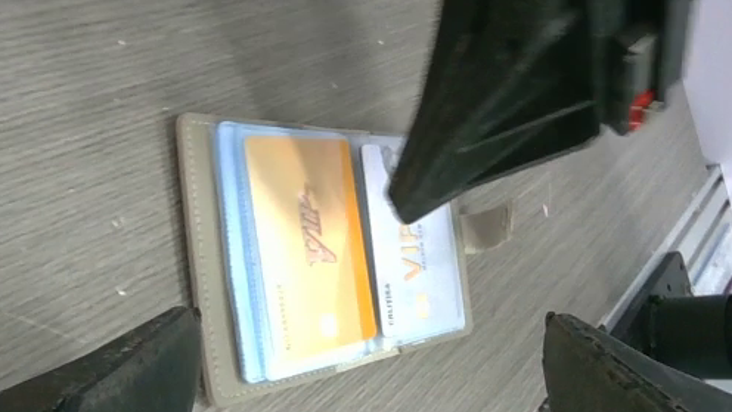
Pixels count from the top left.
Which side of the frame should the orange credit card at pixel (309, 238) be slid toward to align with the gripper?
A. left B. right
Answer:
B
As seen in the frame, on which horizontal side of the fingertips is the white credit card at pixel (413, 262)?
A. right B. left
Answer:
A
